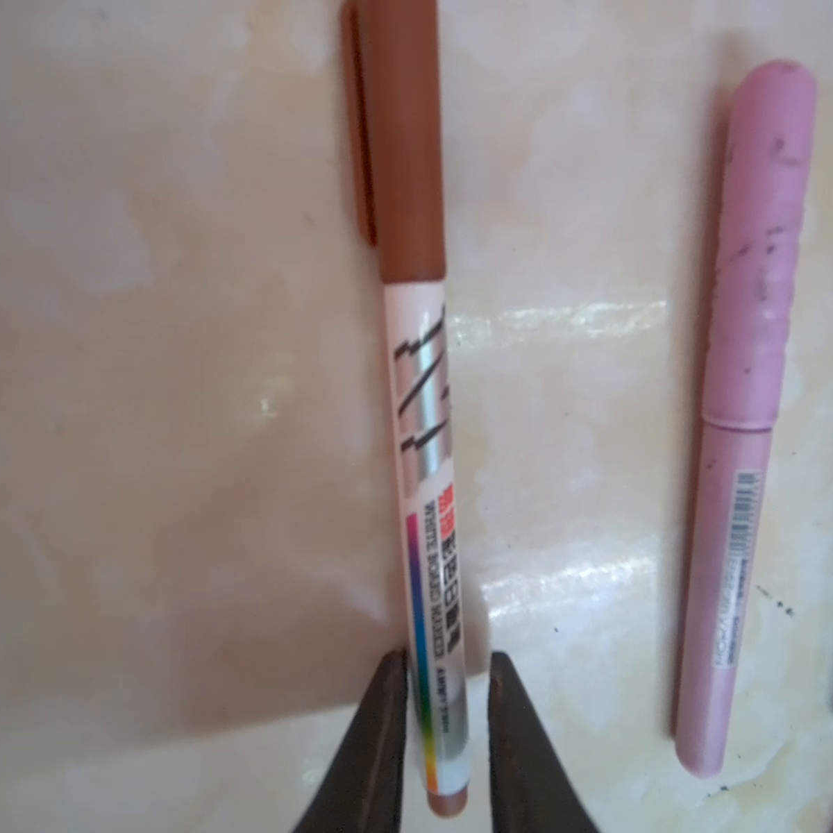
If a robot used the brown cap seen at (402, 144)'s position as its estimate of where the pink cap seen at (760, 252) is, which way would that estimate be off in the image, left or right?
left
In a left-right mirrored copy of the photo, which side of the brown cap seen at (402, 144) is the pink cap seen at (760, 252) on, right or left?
left
